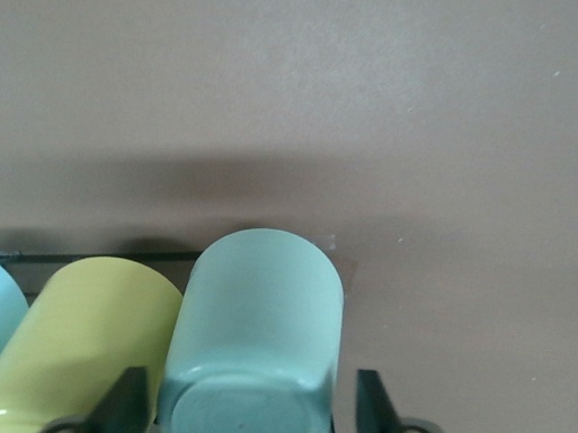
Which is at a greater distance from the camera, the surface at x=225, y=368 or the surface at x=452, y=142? the surface at x=452, y=142
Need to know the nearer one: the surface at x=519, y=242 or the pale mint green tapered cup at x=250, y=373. the pale mint green tapered cup at x=250, y=373
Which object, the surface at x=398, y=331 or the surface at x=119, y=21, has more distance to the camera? the surface at x=398, y=331
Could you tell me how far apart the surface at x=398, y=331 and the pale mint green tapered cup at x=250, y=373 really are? 19cm
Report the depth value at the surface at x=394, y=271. 29cm
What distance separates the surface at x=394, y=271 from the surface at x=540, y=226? 10cm
